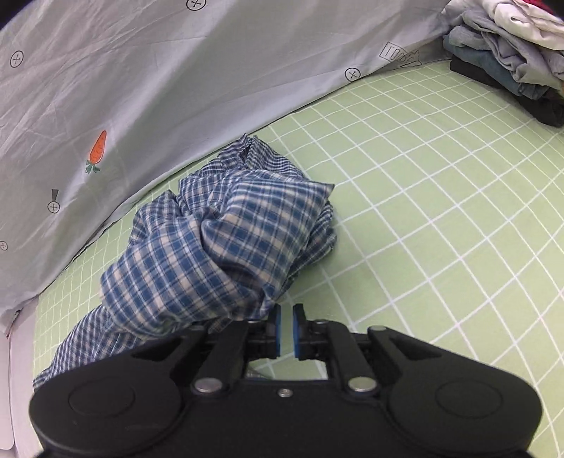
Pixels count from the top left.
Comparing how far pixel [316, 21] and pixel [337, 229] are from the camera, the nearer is pixel [337, 229].
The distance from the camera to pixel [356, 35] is 0.331m.
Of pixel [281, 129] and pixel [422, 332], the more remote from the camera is pixel [281, 129].
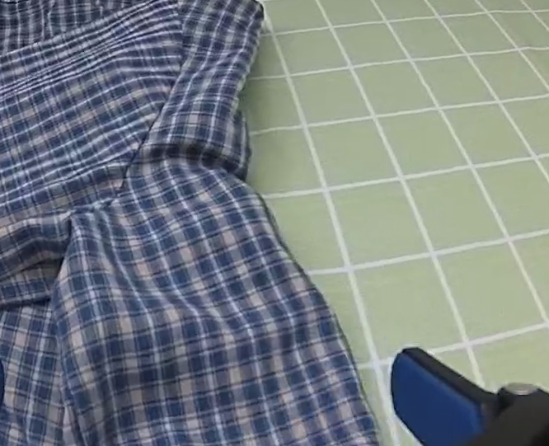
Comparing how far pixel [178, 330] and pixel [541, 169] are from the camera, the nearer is pixel [178, 330].
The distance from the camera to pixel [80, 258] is 0.200m.
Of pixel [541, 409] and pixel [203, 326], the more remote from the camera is pixel [203, 326].
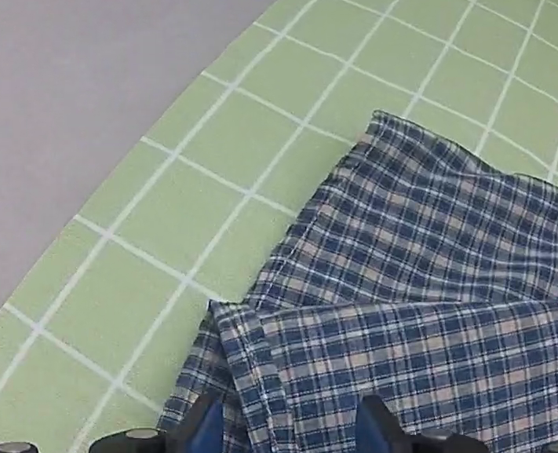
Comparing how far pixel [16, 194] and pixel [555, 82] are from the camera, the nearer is pixel [16, 194].
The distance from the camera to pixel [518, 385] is 0.191m.
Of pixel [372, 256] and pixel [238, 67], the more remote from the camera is pixel [238, 67].
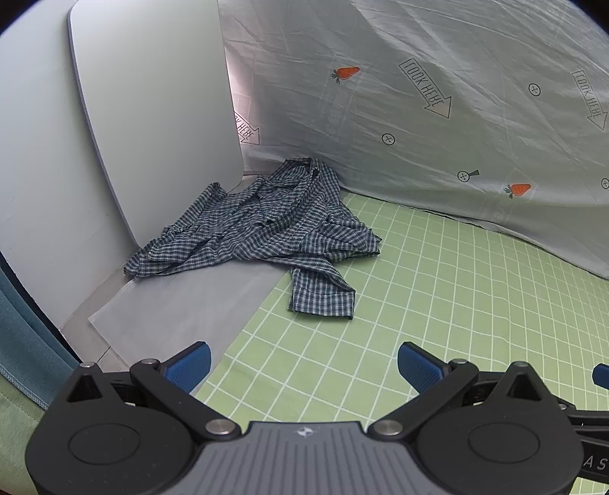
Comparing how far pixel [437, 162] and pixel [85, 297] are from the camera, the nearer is pixel [85, 297].
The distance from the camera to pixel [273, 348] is 0.380m.
